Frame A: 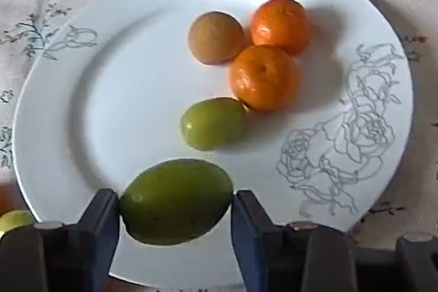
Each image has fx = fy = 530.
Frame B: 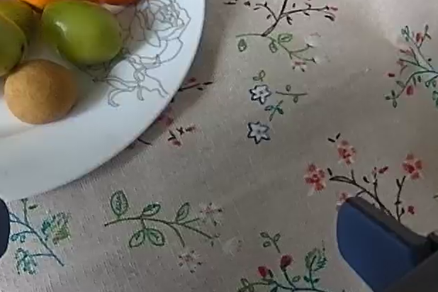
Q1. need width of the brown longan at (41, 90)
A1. 0.031 m

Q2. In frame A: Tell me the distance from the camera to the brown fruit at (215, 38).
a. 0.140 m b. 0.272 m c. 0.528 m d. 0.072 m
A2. b. 0.272 m

